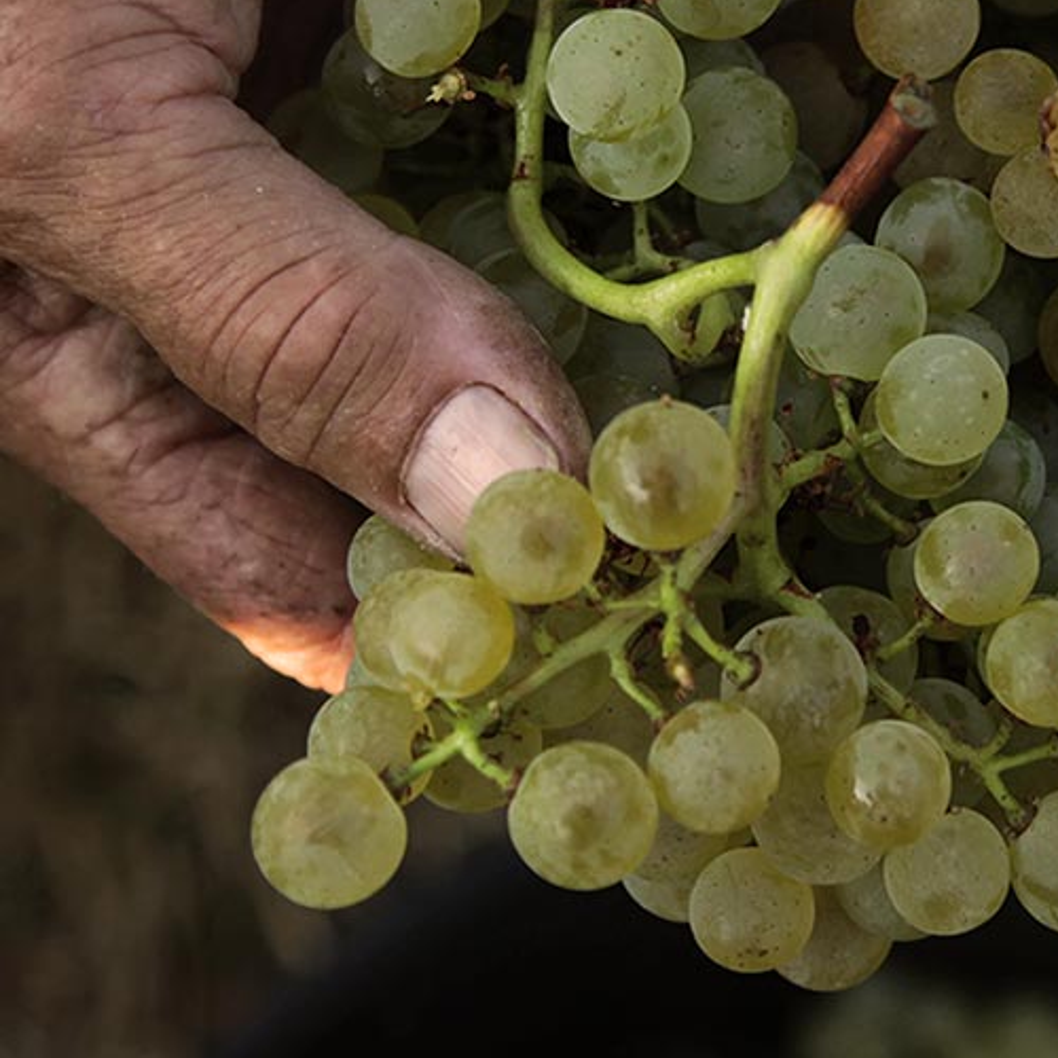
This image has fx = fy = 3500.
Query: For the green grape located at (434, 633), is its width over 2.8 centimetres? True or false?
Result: False.
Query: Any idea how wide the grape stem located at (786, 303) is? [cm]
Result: 0.4 centimetres.
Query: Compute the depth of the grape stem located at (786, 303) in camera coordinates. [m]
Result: 0.332 metres.
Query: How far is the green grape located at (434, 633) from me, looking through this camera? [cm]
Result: 32.8 centimetres.
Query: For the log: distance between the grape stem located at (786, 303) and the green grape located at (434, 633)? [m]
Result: 0.045 metres.
